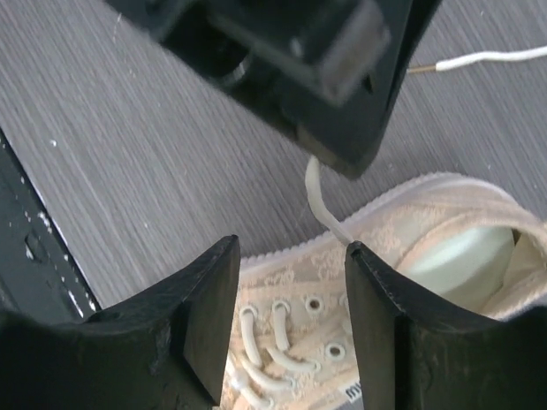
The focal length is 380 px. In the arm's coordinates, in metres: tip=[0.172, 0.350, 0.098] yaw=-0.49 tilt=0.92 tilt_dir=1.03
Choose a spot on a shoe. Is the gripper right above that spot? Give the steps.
Shoe: pixel (447, 228)
Going straight down, the gripper lands at: (284, 238)
Error right in the image ≈ 0.068 m
Error up in the image ≈ 0.008 m
Image right, in the arm's axes = (cos(yaw), sin(yaw)) = (cos(-0.49), sin(-0.49)) = (0.882, -0.471)
Image up, in the arm's axes = (-sin(yaw), cos(yaw)) = (0.471, 0.882)
Move = error right × image right + error up × image up = 0.068 × (0.882, -0.471) + 0.008 × (0.471, 0.882) = (0.064, -0.025) m
Goal = tip + move = (0.172, 0.350) + (0.064, -0.025) = (0.236, 0.325) m
Length of the move = √(0.064² + (-0.025)²) = 0.069 m
Lined up (within 0.02 m)? 0.069 ≥ 0.02, so no
